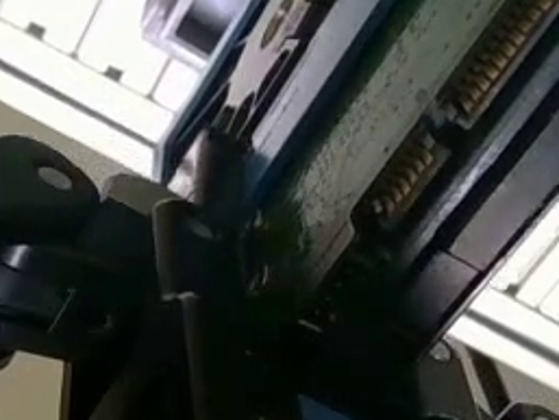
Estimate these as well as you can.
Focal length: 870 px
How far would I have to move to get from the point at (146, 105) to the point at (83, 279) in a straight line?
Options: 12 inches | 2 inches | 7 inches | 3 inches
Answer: 12 inches
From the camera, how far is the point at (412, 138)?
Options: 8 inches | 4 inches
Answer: 4 inches
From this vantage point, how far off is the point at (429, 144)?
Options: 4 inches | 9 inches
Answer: 4 inches
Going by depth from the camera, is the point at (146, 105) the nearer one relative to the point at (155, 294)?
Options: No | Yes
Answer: No
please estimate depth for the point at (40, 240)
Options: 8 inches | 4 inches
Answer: 4 inches
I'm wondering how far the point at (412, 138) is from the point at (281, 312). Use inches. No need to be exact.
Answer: 1 inch
